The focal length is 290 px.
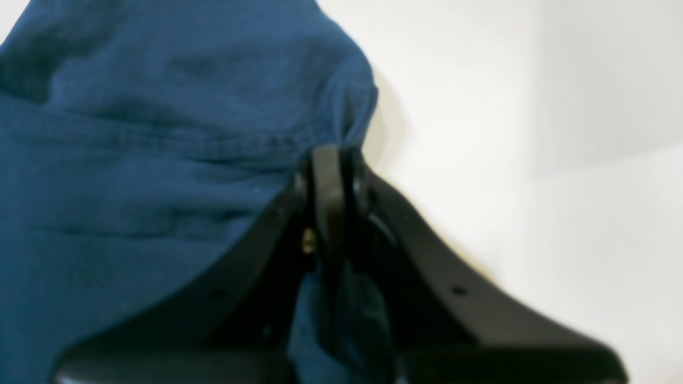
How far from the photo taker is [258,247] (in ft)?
0.234

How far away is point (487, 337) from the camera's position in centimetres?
4.7

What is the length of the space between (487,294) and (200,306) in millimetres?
55

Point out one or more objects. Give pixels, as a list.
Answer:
- t-shirt (161,160)
- table (507,133)

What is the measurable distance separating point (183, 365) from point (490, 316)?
0.160 ft

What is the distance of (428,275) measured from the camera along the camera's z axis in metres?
0.062

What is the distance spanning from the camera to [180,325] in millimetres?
49

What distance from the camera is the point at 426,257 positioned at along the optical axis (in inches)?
2.66

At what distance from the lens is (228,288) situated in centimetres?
5.8

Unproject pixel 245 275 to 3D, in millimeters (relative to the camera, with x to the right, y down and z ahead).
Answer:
(-21, 18, 62)

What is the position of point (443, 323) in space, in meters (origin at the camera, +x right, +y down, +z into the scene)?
(0.019, 0.025, 0.055)

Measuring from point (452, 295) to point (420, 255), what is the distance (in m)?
0.013

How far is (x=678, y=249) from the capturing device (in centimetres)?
11.3

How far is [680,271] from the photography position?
0.112 metres
